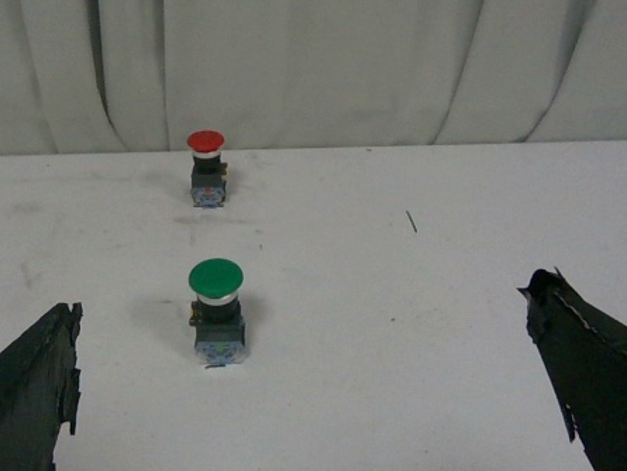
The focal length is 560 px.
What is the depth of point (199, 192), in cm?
58.5
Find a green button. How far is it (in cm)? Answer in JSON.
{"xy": [216, 278], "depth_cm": 38.3}
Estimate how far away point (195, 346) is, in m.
0.404
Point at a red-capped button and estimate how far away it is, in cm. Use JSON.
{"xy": [203, 141], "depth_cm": 56.7}
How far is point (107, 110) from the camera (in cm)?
66.0
